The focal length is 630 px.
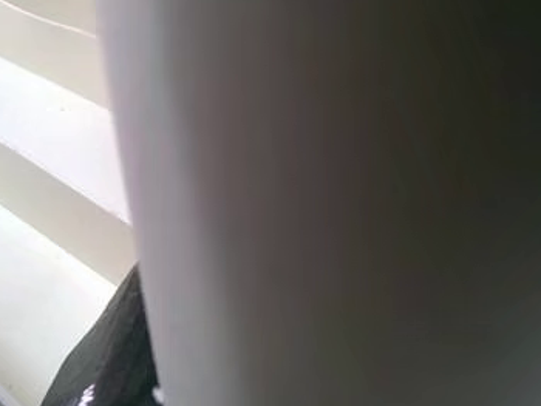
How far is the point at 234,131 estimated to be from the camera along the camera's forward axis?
5.2 cm

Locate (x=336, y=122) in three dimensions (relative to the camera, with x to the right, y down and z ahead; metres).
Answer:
(0.005, -0.006, 0.048)

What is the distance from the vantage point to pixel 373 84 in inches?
1.82

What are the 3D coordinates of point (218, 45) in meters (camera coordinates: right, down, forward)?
(-0.004, -0.013, 0.049)

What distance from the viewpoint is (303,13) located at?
0.046 meters

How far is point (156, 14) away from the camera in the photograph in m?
0.052

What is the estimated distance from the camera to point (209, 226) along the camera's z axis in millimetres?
57

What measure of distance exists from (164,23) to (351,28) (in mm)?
16

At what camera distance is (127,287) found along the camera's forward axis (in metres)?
0.073

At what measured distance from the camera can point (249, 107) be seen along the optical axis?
0.050 m

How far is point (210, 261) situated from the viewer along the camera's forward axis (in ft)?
0.190

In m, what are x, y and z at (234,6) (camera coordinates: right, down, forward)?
(-0.003, -0.015, 0.047)

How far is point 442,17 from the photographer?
0.043 m
